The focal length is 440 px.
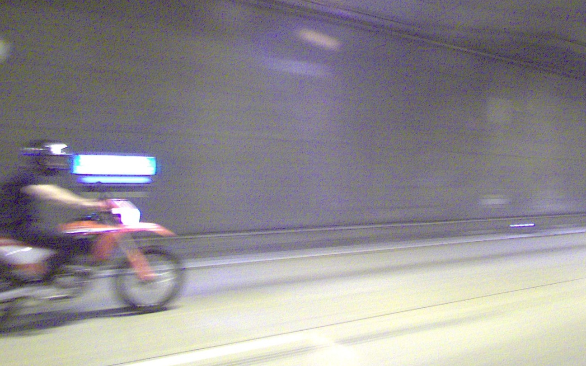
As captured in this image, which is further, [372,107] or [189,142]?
[372,107]

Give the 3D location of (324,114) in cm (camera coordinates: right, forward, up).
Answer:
(73, 1007, 151)

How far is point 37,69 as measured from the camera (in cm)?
763

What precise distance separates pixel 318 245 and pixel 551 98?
10179 millimetres

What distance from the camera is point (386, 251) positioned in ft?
27.0

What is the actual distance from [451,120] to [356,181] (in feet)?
11.4

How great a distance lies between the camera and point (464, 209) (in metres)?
12.3

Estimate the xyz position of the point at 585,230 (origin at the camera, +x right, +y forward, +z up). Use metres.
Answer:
(7.85, 11.29, -1.23)

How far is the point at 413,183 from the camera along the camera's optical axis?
11407mm

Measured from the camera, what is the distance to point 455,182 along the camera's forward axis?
39.4ft

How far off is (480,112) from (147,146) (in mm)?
9055

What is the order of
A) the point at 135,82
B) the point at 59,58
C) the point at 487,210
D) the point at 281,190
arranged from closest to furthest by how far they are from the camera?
the point at 59,58
the point at 135,82
the point at 281,190
the point at 487,210

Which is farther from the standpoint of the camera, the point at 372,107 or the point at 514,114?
the point at 514,114

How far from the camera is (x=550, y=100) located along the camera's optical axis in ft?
45.3

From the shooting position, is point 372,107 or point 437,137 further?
point 437,137

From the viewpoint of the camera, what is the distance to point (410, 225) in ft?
35.9

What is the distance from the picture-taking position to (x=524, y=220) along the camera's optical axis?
479 inches

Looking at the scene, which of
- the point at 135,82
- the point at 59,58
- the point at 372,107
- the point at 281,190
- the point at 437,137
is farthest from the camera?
the point at 437,137

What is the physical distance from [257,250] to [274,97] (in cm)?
320

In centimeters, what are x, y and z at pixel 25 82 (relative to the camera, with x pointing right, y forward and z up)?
(-430, 759, 158)

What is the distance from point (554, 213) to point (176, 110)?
40.2 feet

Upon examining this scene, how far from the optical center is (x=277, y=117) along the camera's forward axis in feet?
31.4

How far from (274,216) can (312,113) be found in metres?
2.36
